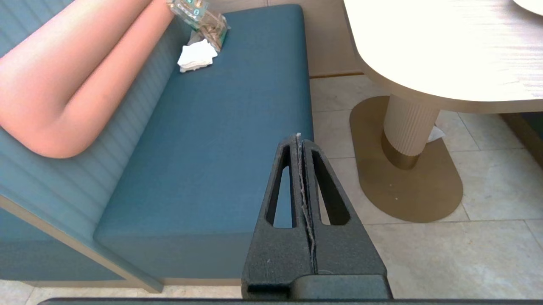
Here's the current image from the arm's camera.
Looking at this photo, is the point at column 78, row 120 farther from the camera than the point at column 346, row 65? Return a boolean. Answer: False
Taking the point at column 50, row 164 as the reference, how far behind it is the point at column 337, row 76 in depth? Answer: Approximately 109.8 cm
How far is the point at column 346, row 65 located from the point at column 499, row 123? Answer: Approximately 78.7 cm
